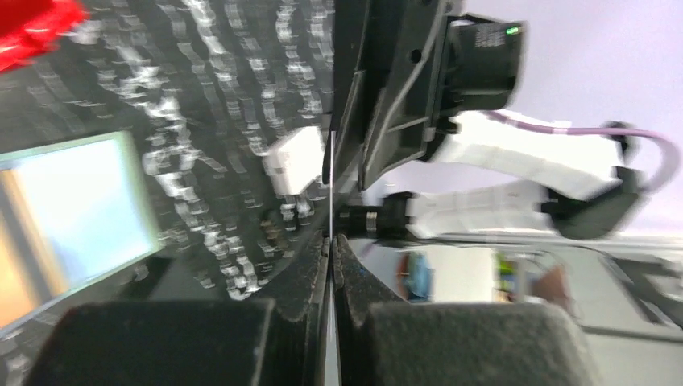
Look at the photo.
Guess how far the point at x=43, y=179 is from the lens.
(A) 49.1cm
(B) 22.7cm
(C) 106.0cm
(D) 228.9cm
B
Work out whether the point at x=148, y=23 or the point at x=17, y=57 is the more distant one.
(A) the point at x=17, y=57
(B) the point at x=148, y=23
B
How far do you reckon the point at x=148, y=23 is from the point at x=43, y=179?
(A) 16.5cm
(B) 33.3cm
A
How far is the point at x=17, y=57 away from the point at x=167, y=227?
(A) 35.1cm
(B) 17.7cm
B
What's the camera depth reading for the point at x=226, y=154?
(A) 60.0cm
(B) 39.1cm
B
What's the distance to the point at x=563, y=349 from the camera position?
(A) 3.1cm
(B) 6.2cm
A
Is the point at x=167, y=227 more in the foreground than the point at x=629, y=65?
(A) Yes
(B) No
A
